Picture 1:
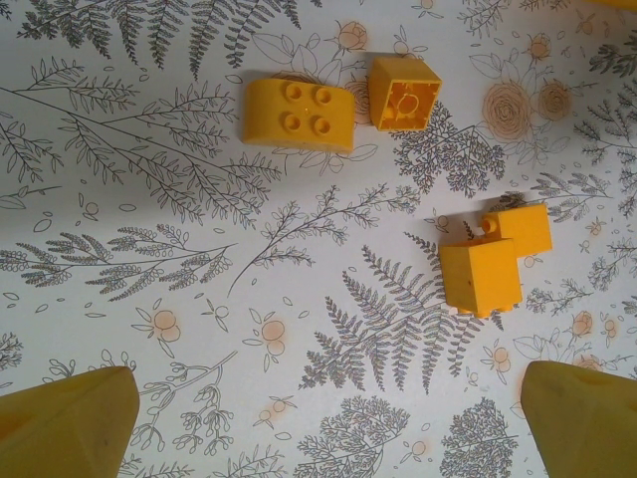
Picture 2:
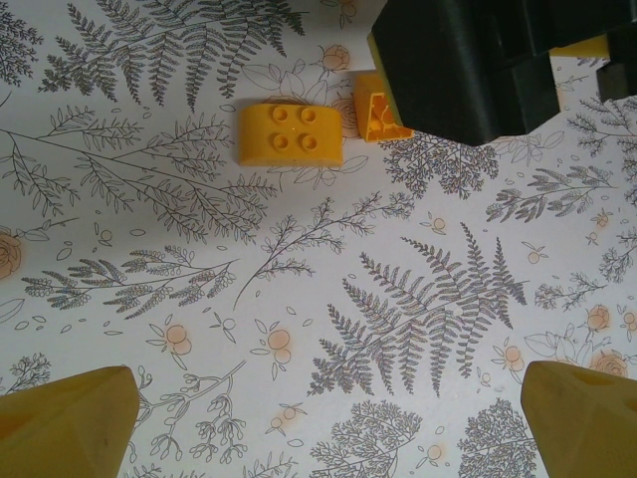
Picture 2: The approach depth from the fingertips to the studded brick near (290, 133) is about 6 in.
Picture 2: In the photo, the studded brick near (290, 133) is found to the left of the gripper.
